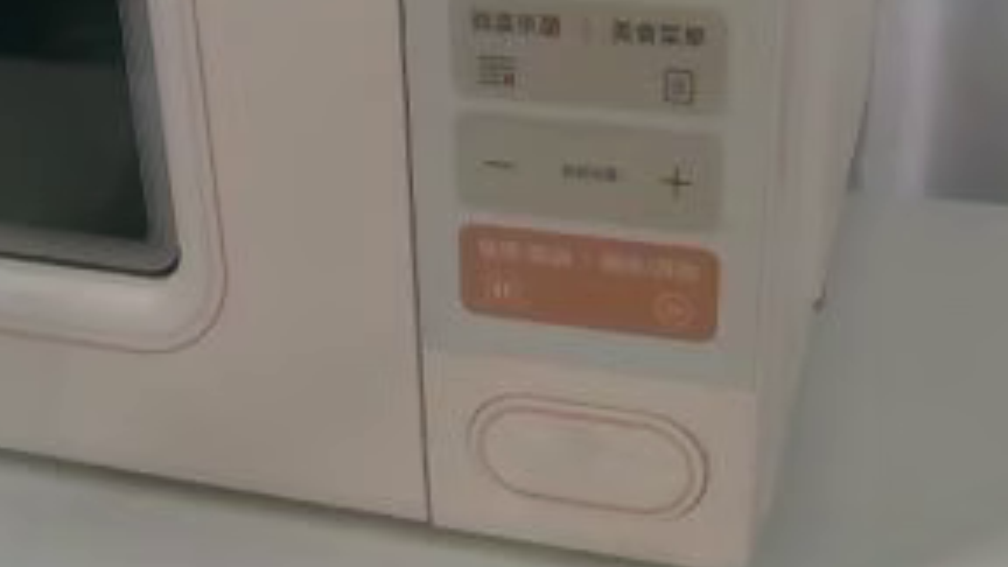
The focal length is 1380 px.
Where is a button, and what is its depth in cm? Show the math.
Location: (589, 453)
Opposite edges: (469, 441), (705, 472)
Size in the image = √((705 - 469)² + (472 - 441)²) = 238 px
Actual size ≈ 5.7 cm
Depth = focal length × actual size / size in the image = 1380 × 5.7 / 238 = 33.1 cm
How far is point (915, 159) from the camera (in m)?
0.641
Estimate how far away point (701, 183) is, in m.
0.289
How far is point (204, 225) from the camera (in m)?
0.327
